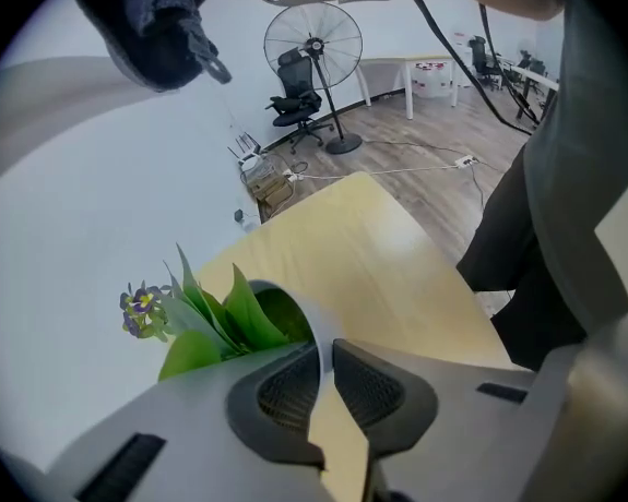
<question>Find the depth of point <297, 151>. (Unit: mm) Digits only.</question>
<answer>1950</answer>
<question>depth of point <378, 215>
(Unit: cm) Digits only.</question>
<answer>26.0</answer>
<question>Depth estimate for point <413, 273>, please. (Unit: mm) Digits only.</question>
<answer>200</answer>
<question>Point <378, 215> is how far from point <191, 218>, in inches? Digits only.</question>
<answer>28.7</answer>
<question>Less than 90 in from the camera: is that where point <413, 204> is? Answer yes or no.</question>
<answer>yes</answer>
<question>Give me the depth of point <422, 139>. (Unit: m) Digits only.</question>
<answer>1.295</answer>
